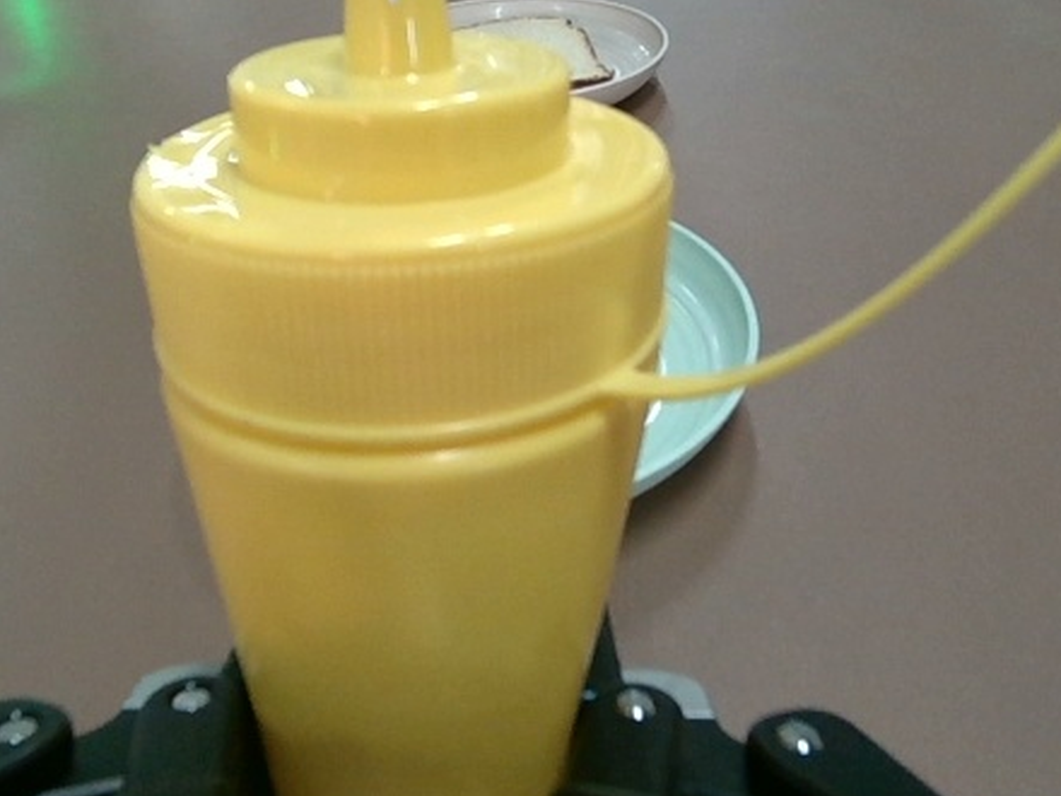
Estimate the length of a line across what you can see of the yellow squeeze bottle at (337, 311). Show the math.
Physical size ≈ 4.7 cm
Opposite edges: (153, 311), (661, 311)
Size in pixels = 661 - 153 = 508 px
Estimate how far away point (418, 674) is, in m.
0.094
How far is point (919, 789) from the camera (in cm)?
10.0
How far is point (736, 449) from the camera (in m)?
0.309
